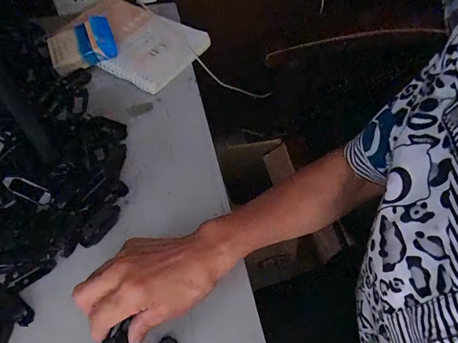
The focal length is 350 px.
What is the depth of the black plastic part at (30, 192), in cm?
36.5
